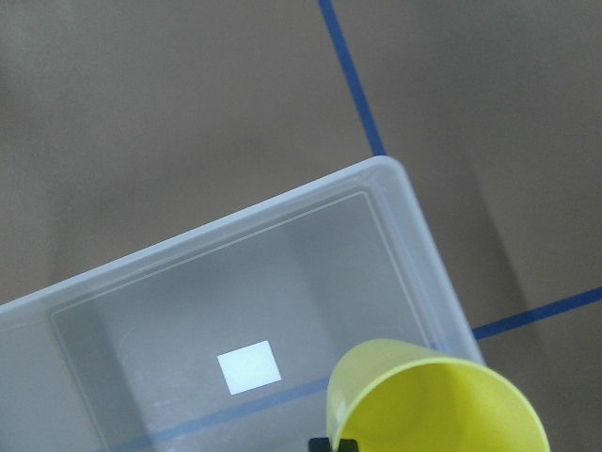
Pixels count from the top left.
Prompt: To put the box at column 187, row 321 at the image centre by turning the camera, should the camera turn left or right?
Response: left

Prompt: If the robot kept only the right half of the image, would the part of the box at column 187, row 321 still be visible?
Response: no

